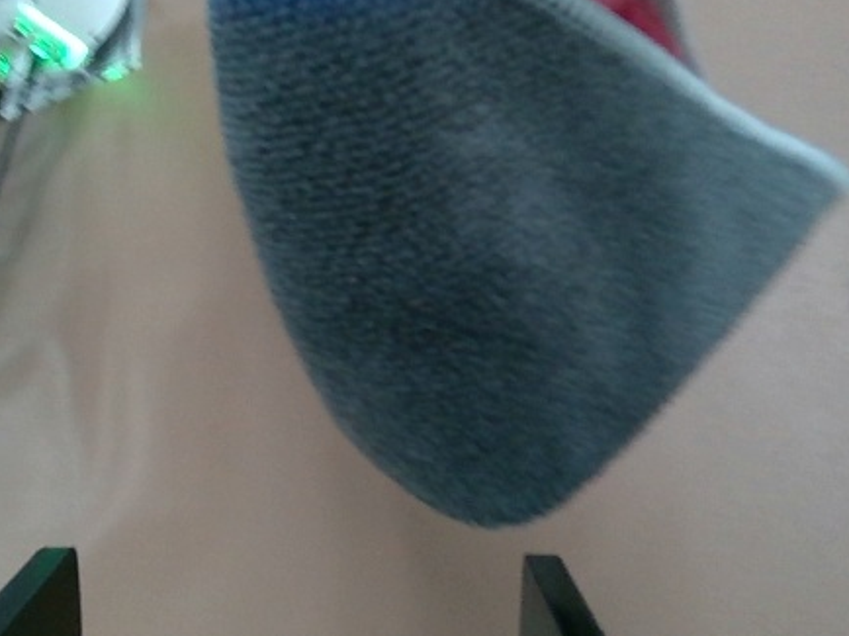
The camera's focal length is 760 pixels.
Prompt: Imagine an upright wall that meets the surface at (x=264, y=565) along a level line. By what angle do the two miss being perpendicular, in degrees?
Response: 0°

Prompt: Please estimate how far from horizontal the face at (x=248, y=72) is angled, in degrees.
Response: 50°

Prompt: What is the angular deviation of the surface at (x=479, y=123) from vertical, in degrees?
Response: 25°

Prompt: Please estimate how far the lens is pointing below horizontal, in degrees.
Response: 64°

